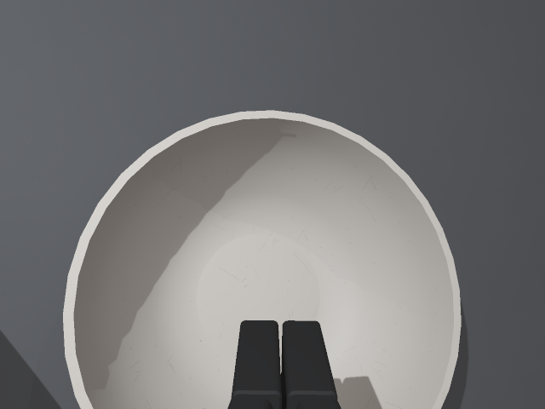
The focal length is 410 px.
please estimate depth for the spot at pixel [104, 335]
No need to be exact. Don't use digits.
Six inches.
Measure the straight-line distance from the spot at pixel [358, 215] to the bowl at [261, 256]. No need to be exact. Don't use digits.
Two inches.
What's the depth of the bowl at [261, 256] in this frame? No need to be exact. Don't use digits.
Seven inches.
